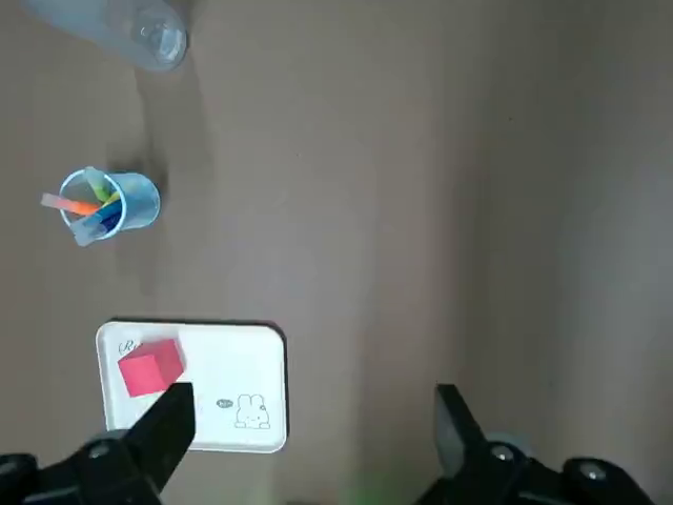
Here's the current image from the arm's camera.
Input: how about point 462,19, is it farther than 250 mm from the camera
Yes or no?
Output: yes
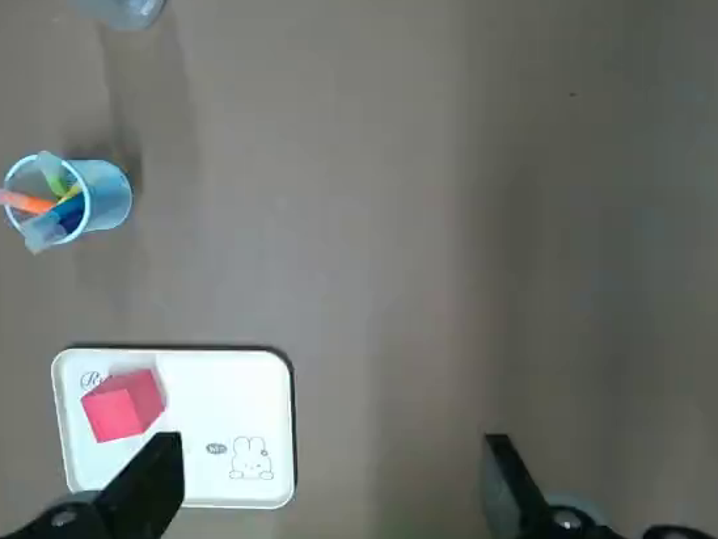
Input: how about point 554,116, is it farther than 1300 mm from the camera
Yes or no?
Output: no
